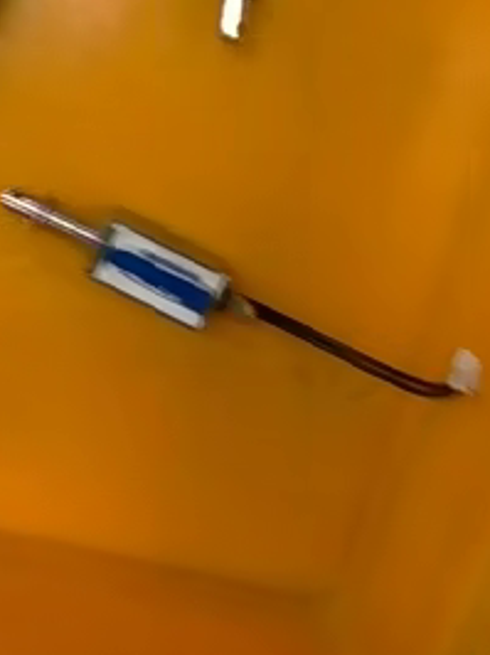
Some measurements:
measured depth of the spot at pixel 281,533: 25.3 cm
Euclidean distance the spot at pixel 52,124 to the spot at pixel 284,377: 8.1 cm
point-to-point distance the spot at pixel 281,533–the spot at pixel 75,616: 6.2 cm
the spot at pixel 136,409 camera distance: 24.2 cm
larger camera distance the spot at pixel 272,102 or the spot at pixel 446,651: the spot at pixel 272,102
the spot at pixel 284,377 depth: 24.5 cm
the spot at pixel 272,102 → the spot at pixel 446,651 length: 12.9 cm
